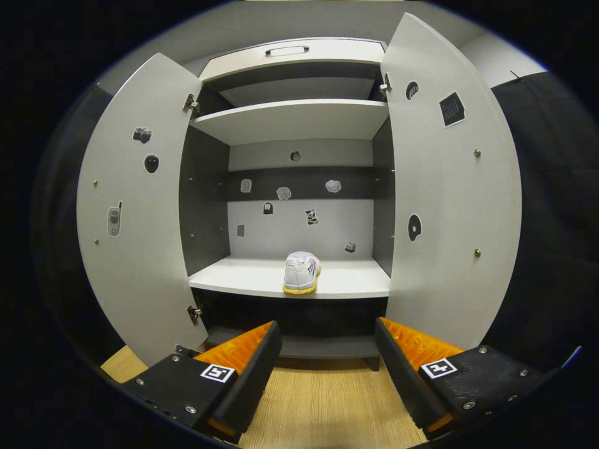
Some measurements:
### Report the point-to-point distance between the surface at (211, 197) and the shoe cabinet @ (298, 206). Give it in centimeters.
~28.1 centimeters

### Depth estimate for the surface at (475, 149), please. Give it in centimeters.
~10.7 centimeters

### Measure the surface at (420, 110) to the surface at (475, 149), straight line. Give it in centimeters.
~13.4 centimeters

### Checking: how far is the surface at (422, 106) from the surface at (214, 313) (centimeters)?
~71.2 centimeters

